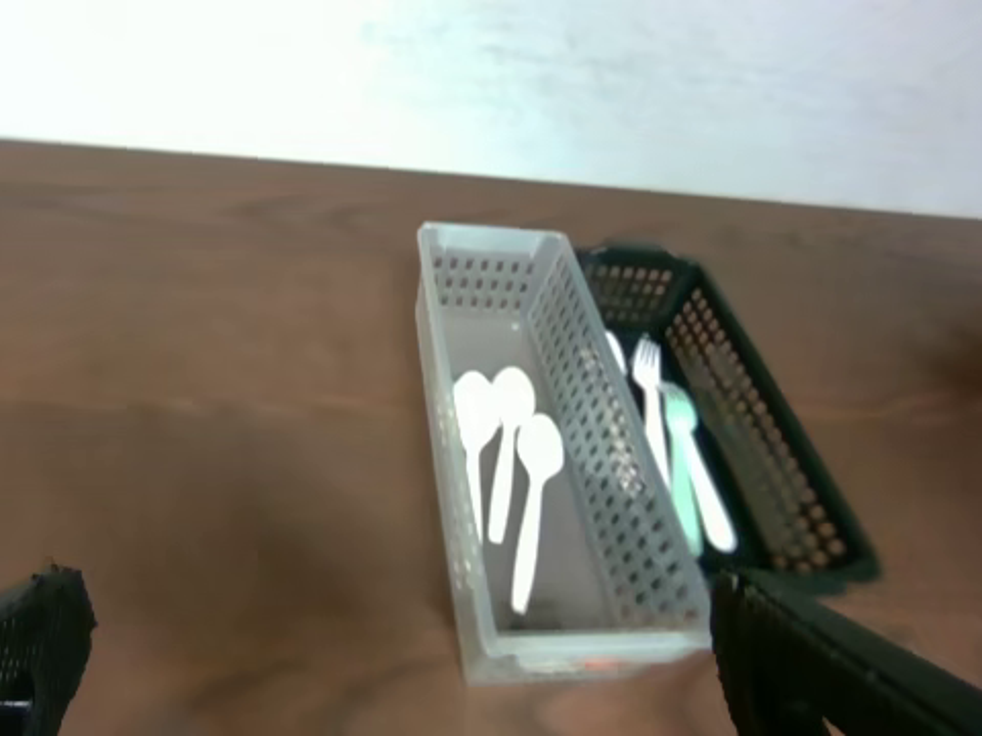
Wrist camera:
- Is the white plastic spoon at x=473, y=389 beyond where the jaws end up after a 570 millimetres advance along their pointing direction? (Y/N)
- N.
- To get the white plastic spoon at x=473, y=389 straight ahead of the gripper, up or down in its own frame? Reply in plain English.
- For pointing at the white plastic spoon at x=473, y=389, the required vertical shift in the tool frame is down.
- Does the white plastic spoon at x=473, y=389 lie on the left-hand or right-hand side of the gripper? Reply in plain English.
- For alignment with the white plastic spoon at x=473, y=389, the direction of travel is right.
